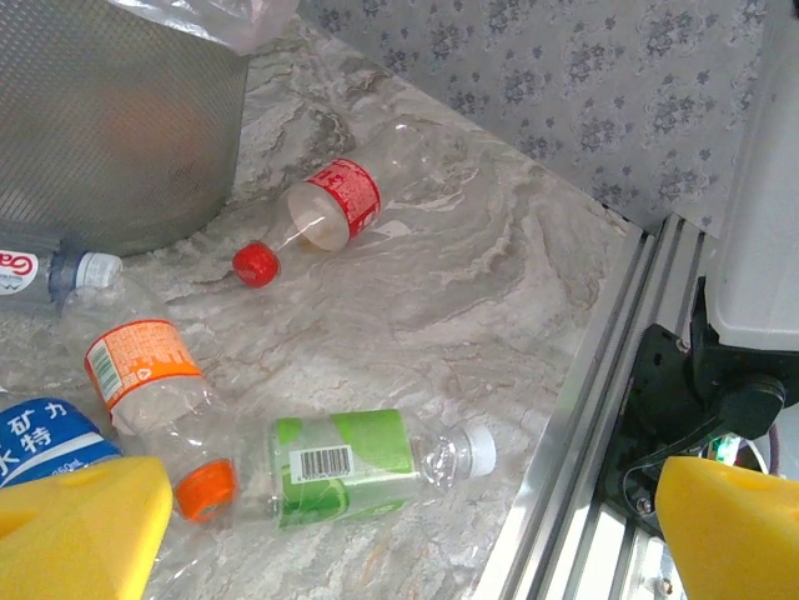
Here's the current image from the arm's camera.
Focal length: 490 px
### Is the orange-label bottle at (140, 365) closer to the image's left edge than to its right edge?
yes

### An instruction says 'move ___ from the blue-label bottle at (44, 431) to reach the red-label bottle at (335, 205)' in the camera's view. Which word would make it wrong, right or left?
left

### Sweeping a vertical line from the image's left edge toward its right, would it reach the blue-label bottle at (44, 431) before the red-label bottle at (335, 205)?
yes

